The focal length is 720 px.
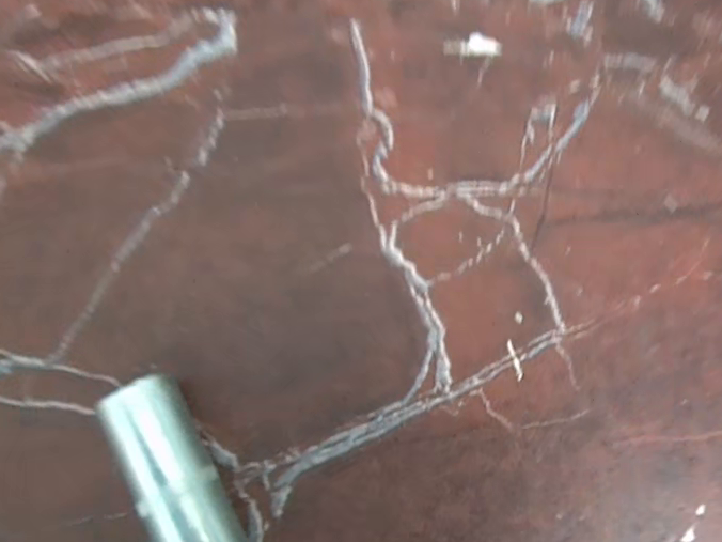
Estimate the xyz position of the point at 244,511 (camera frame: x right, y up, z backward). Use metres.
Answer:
(-0.025, -0.053, -0.180)

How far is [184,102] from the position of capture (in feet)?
0.66

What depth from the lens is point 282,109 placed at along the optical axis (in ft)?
0.64

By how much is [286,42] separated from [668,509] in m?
0.15

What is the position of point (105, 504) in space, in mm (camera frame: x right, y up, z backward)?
(-56, -51, -185)

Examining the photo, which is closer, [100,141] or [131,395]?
[131,395]

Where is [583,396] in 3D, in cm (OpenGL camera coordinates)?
(5.7, -3.0, -17.4)

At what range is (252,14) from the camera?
0.20 meters

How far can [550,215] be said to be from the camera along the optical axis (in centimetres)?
18.2

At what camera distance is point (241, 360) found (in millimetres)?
187

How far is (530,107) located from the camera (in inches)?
7.40

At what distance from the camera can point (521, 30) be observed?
192mm

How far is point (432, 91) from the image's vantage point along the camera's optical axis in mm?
192

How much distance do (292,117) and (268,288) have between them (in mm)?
42

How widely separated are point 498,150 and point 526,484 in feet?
0.27

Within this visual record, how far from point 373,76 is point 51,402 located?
10.7cm

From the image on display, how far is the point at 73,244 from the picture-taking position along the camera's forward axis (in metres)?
0.20

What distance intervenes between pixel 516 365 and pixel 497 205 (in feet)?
0.13

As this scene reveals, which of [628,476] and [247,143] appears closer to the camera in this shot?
[628,476]

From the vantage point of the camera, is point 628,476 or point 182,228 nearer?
point 628,476

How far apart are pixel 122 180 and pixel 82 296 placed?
0.093 ft
